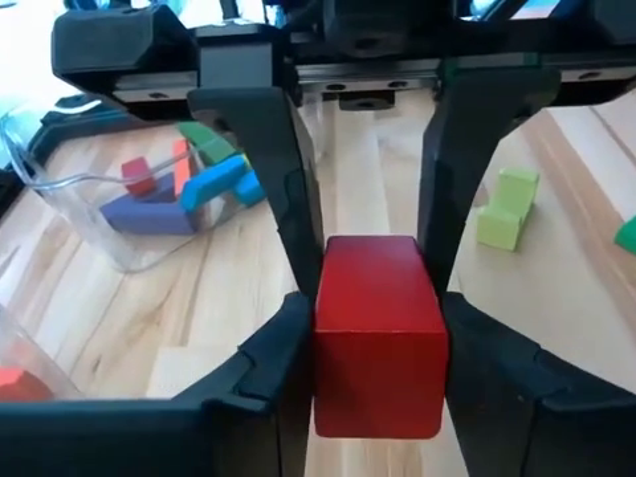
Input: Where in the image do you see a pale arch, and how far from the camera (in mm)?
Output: I can't answer that: there isn't a pale arch in the photo.
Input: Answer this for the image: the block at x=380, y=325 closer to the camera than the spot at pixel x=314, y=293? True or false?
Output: True
